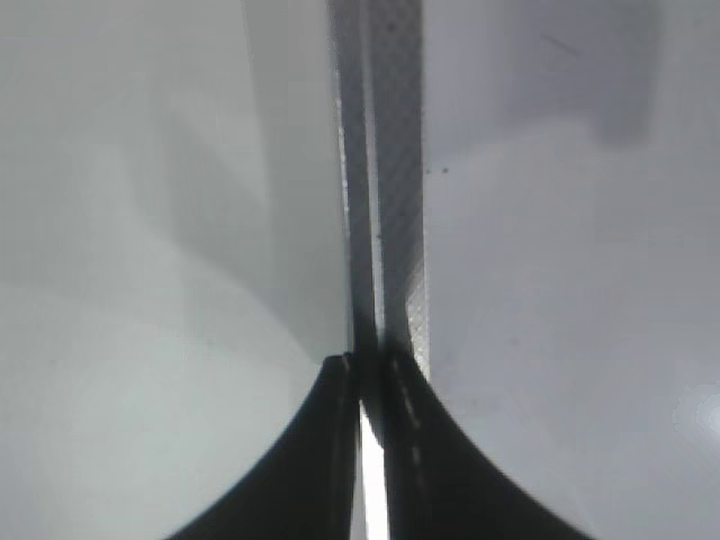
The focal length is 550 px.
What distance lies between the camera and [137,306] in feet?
0.438

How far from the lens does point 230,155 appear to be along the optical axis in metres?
0.123

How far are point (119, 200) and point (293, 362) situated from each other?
0.056 meters

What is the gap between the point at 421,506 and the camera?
0.067 meters

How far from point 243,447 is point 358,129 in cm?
9.0

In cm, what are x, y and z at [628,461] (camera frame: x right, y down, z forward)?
(7.5, 5.8, 15.5)

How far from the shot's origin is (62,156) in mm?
121

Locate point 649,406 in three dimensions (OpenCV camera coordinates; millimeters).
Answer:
(78, 42, 150)

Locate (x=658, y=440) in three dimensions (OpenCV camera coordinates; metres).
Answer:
(0.082, 0.052, 0.154)

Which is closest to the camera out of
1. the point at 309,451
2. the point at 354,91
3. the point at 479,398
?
the point at 309,451

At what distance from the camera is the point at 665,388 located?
0.486 ft

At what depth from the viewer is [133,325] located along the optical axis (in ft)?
0.443

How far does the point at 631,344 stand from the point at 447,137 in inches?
2.88

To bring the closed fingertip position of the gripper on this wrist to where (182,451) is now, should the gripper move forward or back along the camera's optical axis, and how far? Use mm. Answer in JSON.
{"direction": "forward", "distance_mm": 28}

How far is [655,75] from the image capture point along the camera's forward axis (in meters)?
0.122

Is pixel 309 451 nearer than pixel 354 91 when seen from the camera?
Yes

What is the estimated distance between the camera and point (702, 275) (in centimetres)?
13.8

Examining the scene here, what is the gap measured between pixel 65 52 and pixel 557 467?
0.158 m

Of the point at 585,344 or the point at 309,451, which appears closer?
the point at 309,451

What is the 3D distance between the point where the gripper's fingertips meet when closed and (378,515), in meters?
0.048

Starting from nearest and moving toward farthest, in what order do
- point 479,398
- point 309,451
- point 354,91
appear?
point 309,451, point 354,91, point 479,398

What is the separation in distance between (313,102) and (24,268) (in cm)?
7.7

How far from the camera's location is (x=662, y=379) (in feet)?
0.483

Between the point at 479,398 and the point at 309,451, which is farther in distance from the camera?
the point at 479,398

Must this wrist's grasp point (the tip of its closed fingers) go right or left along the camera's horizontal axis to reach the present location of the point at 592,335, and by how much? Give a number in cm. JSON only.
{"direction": "right", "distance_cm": 5.6}

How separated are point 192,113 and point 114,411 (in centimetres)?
7.9

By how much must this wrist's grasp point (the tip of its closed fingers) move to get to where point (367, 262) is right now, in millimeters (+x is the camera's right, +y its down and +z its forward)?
(-1, -33, 1)
